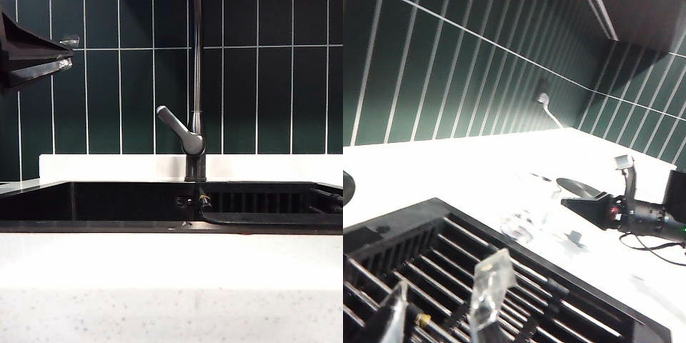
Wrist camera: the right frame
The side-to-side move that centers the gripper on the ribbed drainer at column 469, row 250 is 0.3 inches right.
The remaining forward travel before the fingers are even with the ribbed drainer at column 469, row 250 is 12.8 inches.
